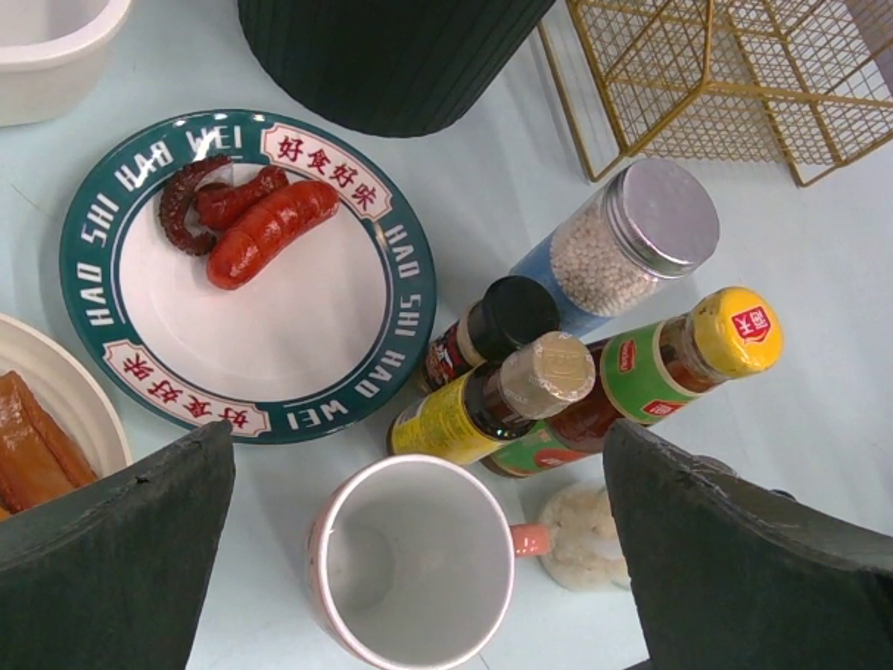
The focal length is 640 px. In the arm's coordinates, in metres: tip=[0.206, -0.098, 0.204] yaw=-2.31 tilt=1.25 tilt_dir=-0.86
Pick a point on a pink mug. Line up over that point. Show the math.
Pink mug: at (414, 560)
Where the gripper would land: (321, 496)
Error right in the picture ≈ 0.060 m
Error up in the picture ≈ -0.020 m
Picture right, in the arm's axes = (cos(yaw), sin(yaw)) = (cos(-2.31), sin(-2.31)) = (-0.674, -0.739)
Picture up, in the arm's axes = (-sin(yaw), cos(yaw)) = (0.739, -0.674)
Move = error right × picture right + error up × picture up = 0.060 × (-0.674, -0.739) + (-0.020) × (0.739, -0.674) = (-0.055, -0.031) m
Target = tip + move = (0.206, -0.098) + (-0.055, -0.031) = (0.151, -0.129) m
Length of the move = √((-0.055)² + (-0.031)²) = 0.063 m
Already lined up (within 0.02 m)? 0.063 ≥ 0.02, so no
